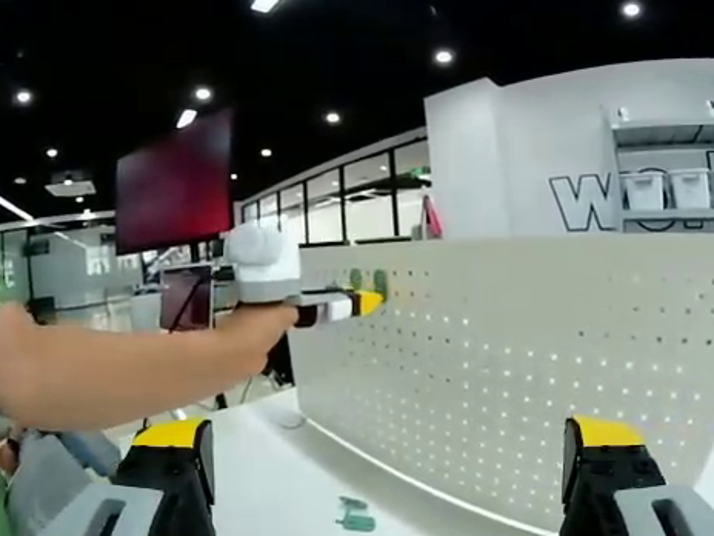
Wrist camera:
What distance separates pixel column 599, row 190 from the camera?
1.96 m
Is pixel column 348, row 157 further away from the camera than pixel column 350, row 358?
yep
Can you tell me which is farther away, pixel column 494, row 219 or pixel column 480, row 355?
pixel column 494, row 219
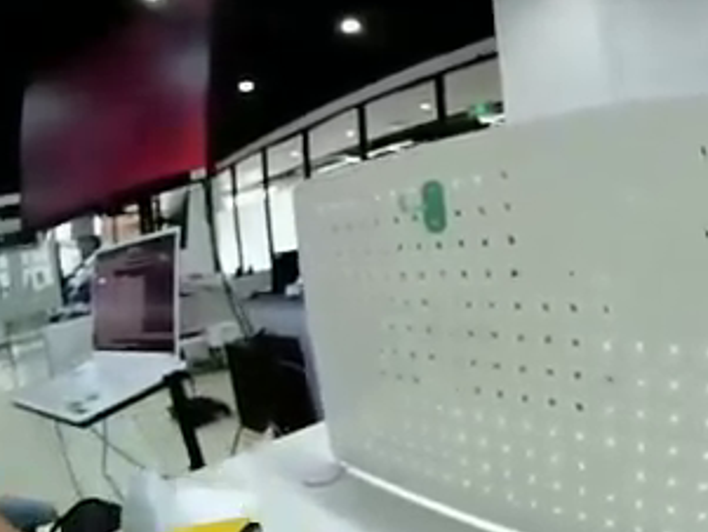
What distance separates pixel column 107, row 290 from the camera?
1.01 m
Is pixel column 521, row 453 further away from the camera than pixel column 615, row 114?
yep
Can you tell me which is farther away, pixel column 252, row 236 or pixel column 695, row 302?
pixel column 252, row 236
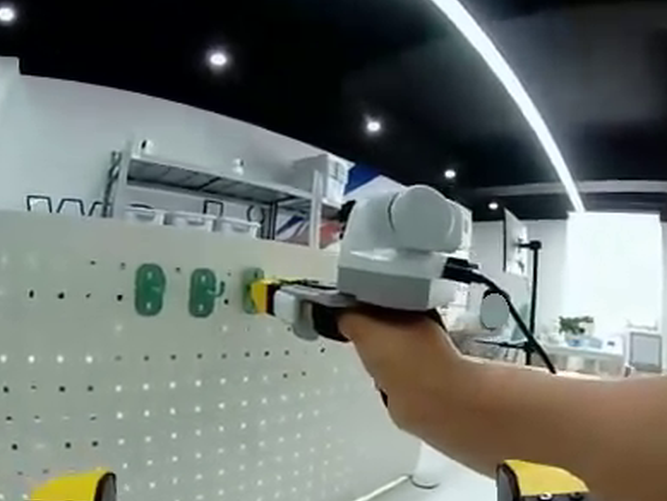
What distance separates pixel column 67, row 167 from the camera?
2.03 m
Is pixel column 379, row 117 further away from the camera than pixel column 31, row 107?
yep
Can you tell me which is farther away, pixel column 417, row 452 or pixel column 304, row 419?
pixel column 417, row 452
